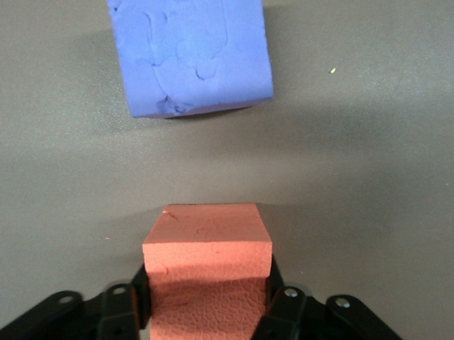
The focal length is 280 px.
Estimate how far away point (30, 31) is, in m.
0.161
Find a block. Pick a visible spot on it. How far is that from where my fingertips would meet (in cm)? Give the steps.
Where the fingertips would meet: pixel (211, 276), depth ≈ 16.4 cm
Block: pixel (194, 58), depth ≈ 11.2 cm
Ahead = object depth - fingertip depth = 11.2 - 16.4 = -5.2 cm
Right of the fingertips ≈ -0.4 cm
Down from the fingertips ≈ -10.9 cm
Total distance = √(ahead² + right² + down²) = √((-5.2)² + (-0.4)² + (-10.9)²) = 12.1 cm
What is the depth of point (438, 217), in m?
0.187
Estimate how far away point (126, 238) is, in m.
0.186
